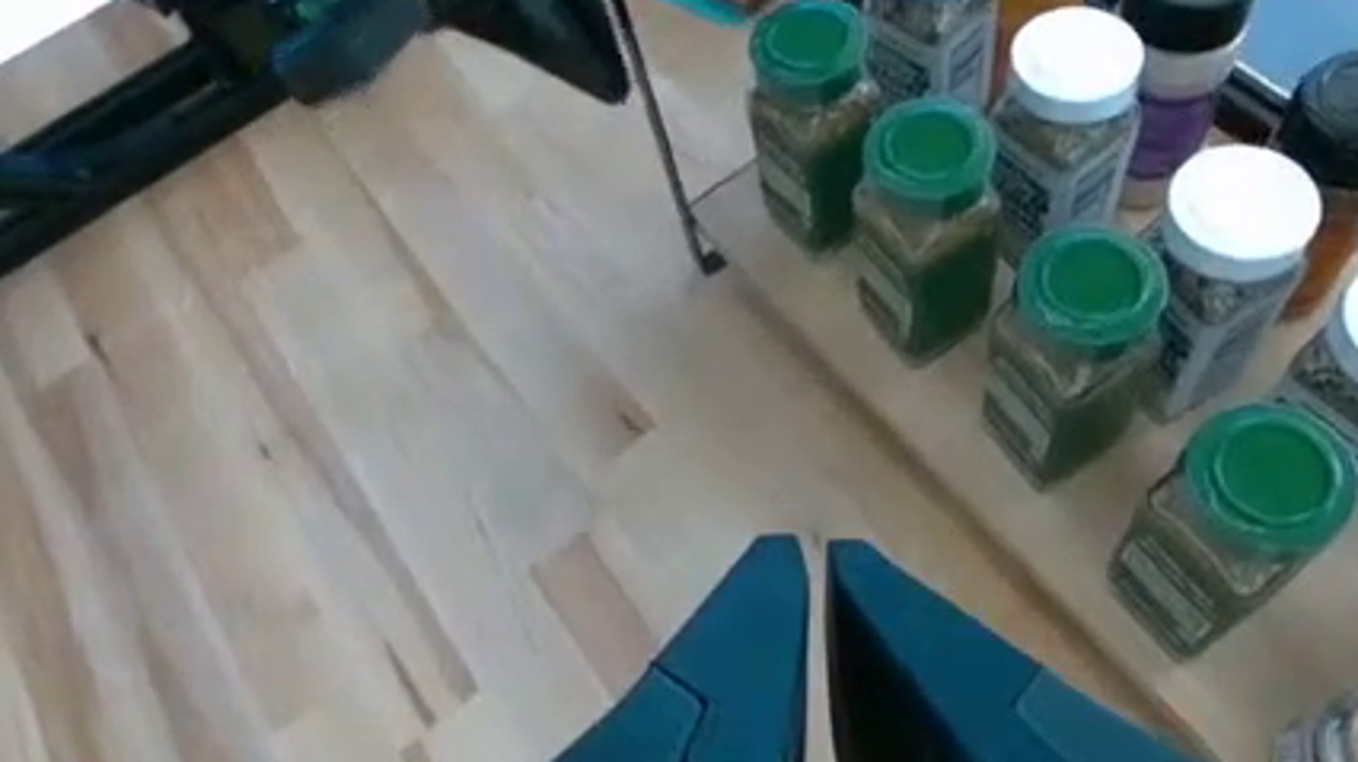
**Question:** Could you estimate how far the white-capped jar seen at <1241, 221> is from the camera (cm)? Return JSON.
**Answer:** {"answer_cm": 31.8}

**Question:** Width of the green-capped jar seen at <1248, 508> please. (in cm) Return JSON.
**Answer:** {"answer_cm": 4.6}

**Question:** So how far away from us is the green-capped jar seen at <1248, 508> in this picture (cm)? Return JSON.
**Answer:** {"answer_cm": 28.0}

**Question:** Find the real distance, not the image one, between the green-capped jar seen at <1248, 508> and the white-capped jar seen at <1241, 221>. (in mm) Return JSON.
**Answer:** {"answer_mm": 95}

